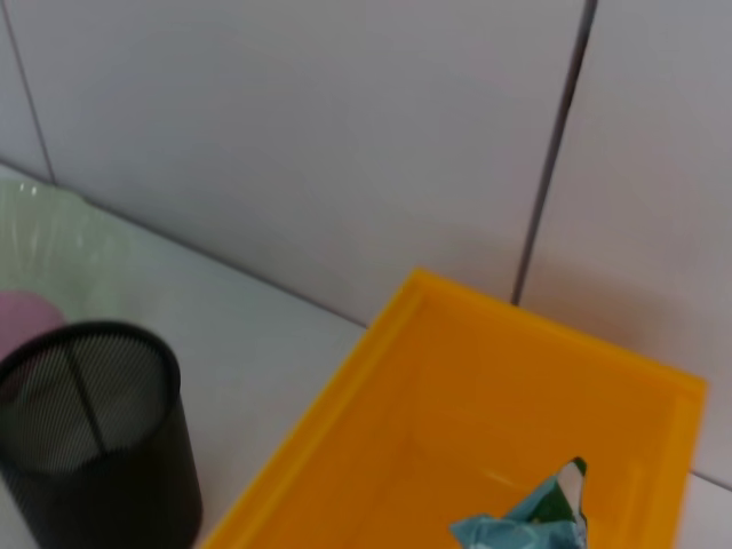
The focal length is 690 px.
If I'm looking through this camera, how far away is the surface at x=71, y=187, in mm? Around 586 mm
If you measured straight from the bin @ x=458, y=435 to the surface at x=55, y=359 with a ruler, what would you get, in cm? Around 22 cm
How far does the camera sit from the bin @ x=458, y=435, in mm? Around 406 mm
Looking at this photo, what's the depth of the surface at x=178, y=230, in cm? Around 54 cm
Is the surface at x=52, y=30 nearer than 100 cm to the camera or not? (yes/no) Yes
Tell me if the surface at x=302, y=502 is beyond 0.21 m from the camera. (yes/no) Yes
